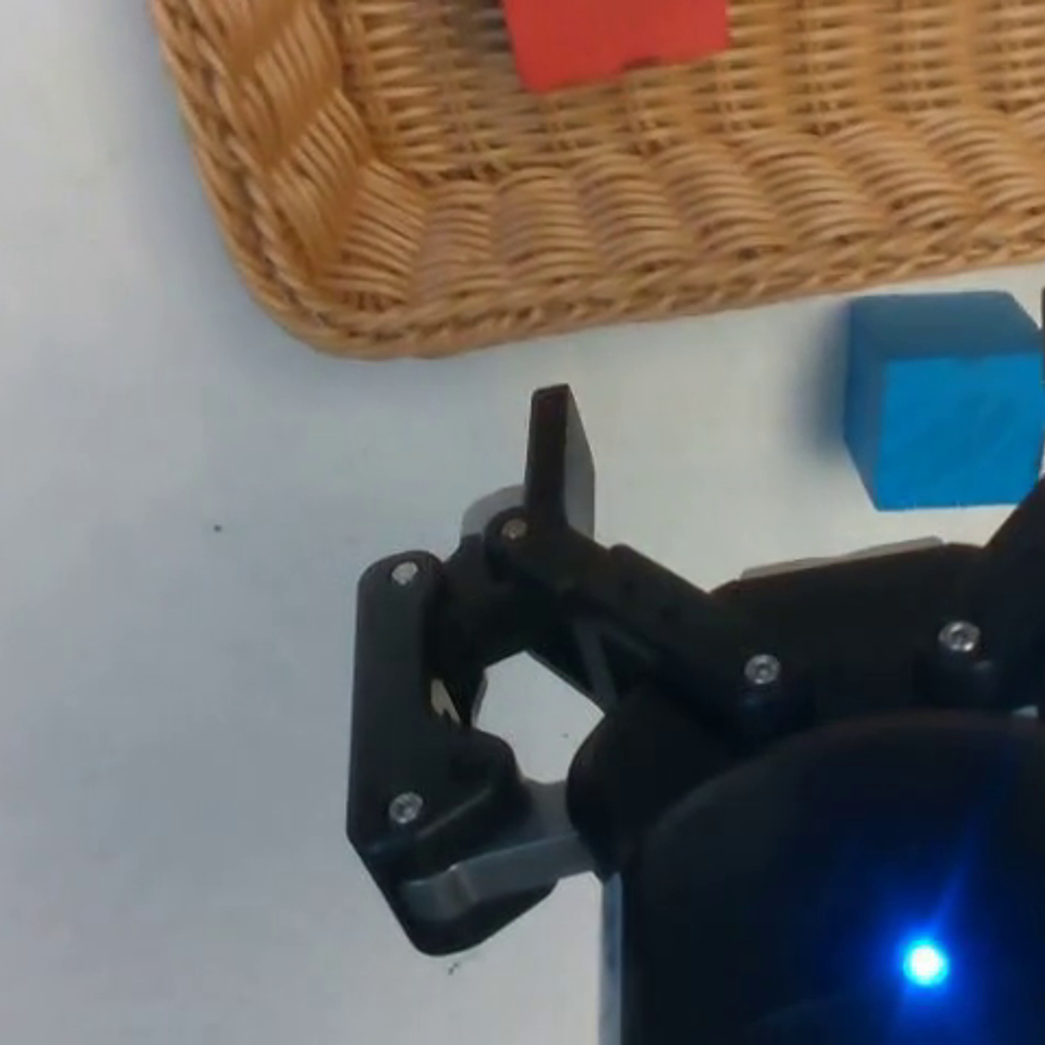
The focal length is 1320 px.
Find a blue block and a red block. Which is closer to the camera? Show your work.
Blue block: pixel (948, 403), depth: about 37.2 cm
Red block: pixel (569, 42), depth: about 29.9 cm
Depths: 29.9 < 37.2
Closer to the camera: red block
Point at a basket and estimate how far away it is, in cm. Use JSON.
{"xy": [414, 207], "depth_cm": 36.2}
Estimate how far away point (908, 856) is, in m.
0.110
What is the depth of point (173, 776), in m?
0.487
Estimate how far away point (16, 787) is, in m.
0.485
